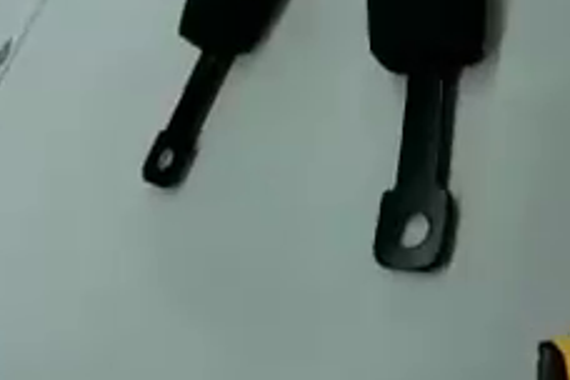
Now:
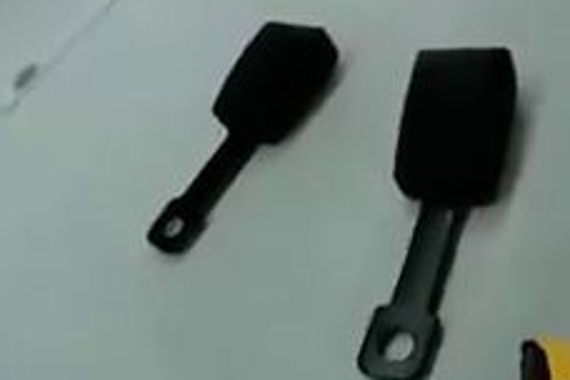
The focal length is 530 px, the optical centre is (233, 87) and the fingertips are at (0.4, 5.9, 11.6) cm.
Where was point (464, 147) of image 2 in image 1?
[440, 10]
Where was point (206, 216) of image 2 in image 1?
[195, 141]
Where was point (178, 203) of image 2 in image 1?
[166, 135]
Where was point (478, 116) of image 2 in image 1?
out of view
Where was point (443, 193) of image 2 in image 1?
[428, 61]
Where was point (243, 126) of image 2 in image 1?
[214, 41]
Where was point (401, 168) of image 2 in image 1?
[378, 44]
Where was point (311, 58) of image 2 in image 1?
out of view
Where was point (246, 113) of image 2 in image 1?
[213, 28]
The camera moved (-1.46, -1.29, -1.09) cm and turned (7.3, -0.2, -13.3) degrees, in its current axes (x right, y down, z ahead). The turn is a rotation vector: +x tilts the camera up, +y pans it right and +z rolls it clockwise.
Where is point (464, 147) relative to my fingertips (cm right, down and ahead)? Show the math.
Same point in image 1: (440, 10)
Lens distortion: too large to triangulate
Estimated depth: about 20.9 cm
Right of the camera: about 9.8 cm
Down from the camera: about 2.5 cm
From the fingertips = (right, down, depth) - fingertips = (9.8, 2.5, 20.9) - (0.4, 5.9, 11.6) = (9.4, -3.4, 9.3) cm
If I closed now, would that point be between the fingertips? no
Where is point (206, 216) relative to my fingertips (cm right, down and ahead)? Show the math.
Same point in image 1: (195, 141)
Lens distortion: small
With the camera's turn undone = (195, 141) rotated by (-7.3, 0.2, 13.3) degrees = (177, 200)
Parallax in x = 177 - 206 = -29 px
Pixels from centre = 177 - 233 = -56 px
Depth = (focal length * move right - pixels from centre * move ahead) / parallax = (530 * (-1.46) - (-56) * (-1.09)) / (-29) = (-773.8 - 61.04) / (-29) = -834.84 / (-29) = 28.8 cm
Right of the camera = (x - centre x) * depth / focal length = (206 - 233) * 28.8 / 530 = -1.5 cm
Down from the camera = (y - centre y) * depth / focal length = (216 - 87) * 28.8 / 530 = 7.0 cm
From the fingertips = (right, down, depth) - fingertips = (-1.5, 7.0, 28.8) - (0.4, 5.9, 11.6) = (-1.9, 1.1, 17.2) cm
If I closed now, would that point be between the fingertips? no
